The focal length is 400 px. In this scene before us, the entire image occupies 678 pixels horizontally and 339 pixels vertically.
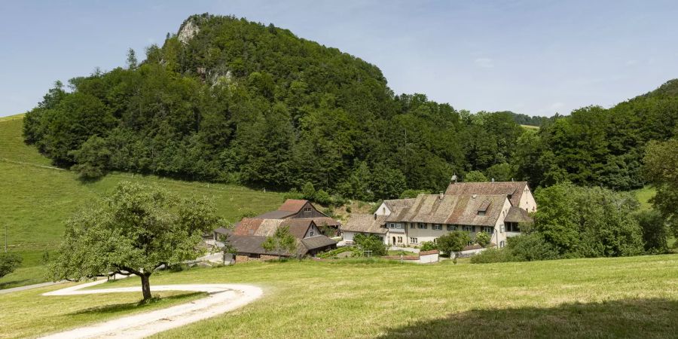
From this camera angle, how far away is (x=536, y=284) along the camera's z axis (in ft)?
54.3

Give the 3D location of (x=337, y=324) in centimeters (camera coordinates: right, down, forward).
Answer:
(-4, 489, 1251)

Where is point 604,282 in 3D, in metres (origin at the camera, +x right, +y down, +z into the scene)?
(10.36, 4.42, 15.46)

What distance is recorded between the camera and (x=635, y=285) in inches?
557

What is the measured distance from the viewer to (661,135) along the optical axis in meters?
77.2

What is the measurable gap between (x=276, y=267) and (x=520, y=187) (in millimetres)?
43686

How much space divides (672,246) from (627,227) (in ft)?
32.5

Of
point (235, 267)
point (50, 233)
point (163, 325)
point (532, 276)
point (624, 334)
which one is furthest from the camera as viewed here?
point (50, 233)

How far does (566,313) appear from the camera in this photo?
37.3ft

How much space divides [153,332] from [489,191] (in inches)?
2400

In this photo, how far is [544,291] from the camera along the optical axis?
1496 centimetres

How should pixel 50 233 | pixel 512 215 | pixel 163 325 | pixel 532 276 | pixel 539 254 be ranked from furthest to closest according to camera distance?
1. pixel 50 233
2. pixel 512 215
3. pixel 539 254
4. pixel 532 276
5. pixel 163 325

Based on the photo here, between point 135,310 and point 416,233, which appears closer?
point 135,310

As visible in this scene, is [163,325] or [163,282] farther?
[163,282]

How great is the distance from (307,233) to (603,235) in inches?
1386

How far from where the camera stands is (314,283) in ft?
79.8

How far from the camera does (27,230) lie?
66.4 metres

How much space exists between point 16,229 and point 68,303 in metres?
53.5

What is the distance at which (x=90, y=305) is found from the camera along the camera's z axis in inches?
968

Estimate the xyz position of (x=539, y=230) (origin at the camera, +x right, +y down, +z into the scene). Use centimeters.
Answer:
(1804, 547, 3575)

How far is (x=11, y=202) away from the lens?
7569 centimetres

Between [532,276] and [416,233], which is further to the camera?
[416,233]

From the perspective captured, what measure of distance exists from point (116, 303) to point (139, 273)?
5550 millimetres
